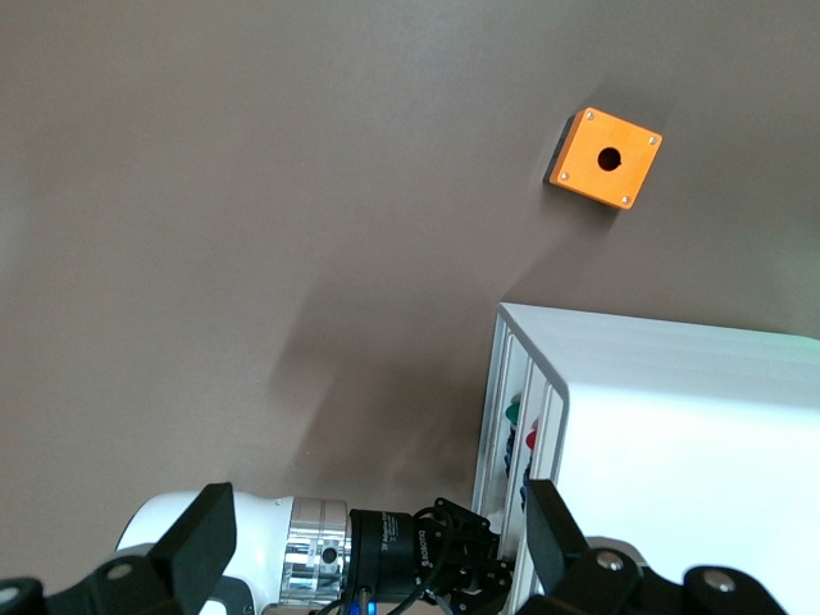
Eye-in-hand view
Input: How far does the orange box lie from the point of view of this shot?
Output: Approx. 46.4 cm.
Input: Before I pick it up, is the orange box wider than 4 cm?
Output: Yes.
